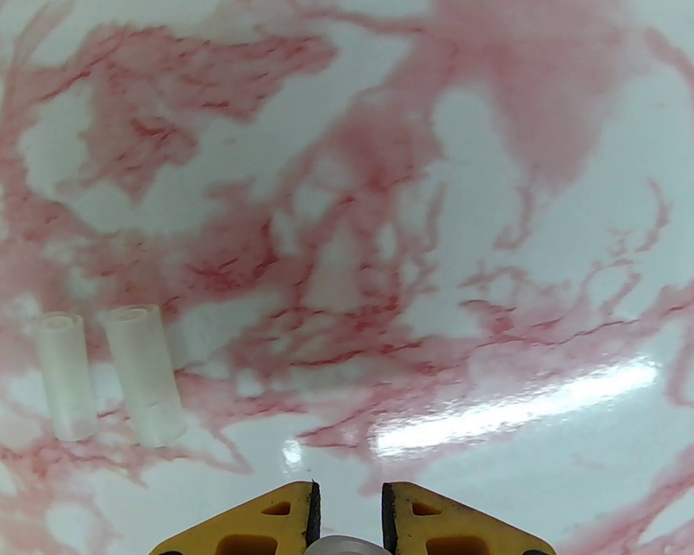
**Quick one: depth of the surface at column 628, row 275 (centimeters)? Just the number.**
10.7

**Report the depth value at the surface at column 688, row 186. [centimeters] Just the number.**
10.0

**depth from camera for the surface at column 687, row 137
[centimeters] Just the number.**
9.6

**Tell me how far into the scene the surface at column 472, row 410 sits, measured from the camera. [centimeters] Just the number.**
11.9

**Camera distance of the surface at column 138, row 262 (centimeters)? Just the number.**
11.2

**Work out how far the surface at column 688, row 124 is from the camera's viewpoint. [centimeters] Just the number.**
9.5

